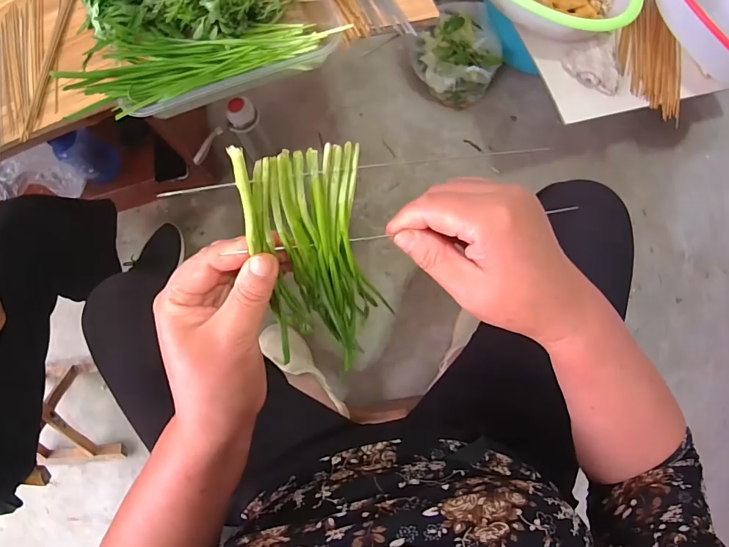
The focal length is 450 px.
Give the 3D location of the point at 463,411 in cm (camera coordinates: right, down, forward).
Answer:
(11.7, 15.4, 48.9)

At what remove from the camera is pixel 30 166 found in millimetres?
795

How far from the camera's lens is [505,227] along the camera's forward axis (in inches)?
9.60

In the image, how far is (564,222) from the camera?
51.6 centimetres

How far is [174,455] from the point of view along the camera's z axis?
26.5cm

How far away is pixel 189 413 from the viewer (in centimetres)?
25.7

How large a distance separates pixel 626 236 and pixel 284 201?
1.524ft

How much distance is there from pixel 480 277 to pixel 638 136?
1.066 meters

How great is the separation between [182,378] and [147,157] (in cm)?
79.4

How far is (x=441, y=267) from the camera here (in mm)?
270

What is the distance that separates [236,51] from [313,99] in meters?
0.549

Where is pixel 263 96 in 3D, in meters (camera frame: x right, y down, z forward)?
(-0.236, -0.430, 1.018)

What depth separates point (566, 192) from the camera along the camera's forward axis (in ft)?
1.717

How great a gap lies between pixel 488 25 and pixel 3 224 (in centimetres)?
102.9

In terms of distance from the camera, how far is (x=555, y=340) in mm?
274

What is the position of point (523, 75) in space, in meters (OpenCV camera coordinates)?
(0.424, -0.475, 1.016)

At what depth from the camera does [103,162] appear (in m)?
0.822
